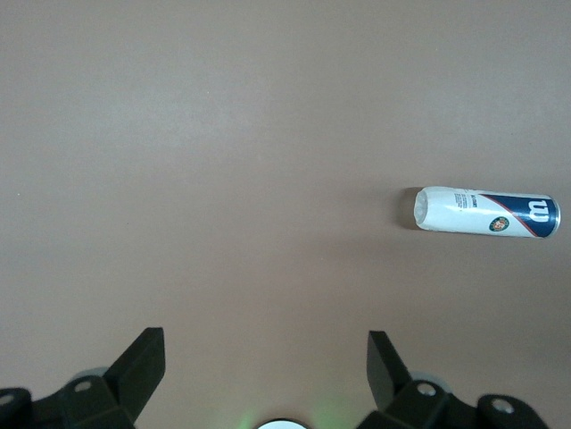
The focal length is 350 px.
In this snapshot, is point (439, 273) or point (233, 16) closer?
point (233, 16)

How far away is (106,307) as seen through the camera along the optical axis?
656 mm

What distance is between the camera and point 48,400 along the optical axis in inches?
4.07

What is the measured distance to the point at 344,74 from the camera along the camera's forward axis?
1.892 ft

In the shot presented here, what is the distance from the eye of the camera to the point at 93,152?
0.60m

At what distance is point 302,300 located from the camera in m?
0.65

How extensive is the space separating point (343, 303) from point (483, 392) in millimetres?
351

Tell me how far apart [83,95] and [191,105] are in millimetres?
184

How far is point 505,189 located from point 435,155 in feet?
0.47

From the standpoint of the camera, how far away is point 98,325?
66.3 centimetres

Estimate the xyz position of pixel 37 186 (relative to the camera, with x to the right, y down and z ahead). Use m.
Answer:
(-0.446, -0.057, 0.610)

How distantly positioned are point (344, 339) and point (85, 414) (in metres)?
0.63

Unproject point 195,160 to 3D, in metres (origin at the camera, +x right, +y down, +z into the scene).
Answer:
(-0.161, -0.101, 0.603)

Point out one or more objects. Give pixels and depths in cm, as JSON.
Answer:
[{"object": "can", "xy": [487, 211], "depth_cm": 54.7}]

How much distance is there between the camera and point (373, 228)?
2.060ft

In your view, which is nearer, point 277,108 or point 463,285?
point 277,108

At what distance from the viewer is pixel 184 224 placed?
625mm
